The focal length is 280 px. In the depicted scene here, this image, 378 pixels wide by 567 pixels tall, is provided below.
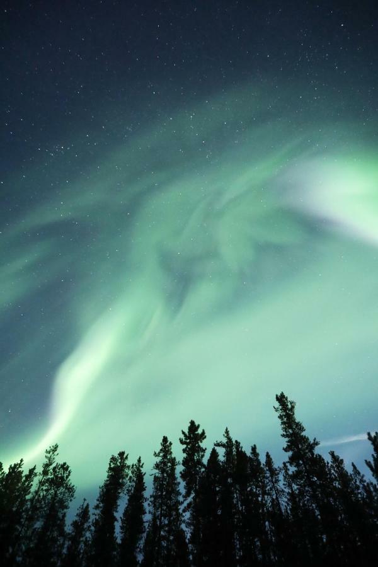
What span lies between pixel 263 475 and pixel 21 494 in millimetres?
28213

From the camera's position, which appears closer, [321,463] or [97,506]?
[321,463]

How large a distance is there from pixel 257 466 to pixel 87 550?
862 inches

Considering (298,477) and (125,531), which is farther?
(125,531)

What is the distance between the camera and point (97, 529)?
2892 cm

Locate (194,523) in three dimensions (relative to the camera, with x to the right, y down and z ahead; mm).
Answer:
(525, 23572, 27016)

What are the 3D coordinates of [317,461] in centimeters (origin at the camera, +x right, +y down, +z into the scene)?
(1190, 1644, 2544)

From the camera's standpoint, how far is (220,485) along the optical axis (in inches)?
1102

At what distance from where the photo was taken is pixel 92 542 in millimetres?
28188

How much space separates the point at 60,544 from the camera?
31.1 meters

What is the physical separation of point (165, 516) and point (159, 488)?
8.21ft

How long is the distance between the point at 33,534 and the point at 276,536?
2589 centimetres

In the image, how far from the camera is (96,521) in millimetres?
29531

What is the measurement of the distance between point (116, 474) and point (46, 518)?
26.7 feet

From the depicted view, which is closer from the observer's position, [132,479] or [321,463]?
[321,463]

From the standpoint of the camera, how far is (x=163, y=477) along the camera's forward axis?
30703 mm

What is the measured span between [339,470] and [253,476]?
9449mm

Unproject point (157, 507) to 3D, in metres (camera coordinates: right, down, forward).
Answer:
(-3.24, 23.29, 28.64)

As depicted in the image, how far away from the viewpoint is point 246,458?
3206 cm

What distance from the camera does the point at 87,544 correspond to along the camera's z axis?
31.9 m

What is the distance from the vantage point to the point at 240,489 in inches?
1190
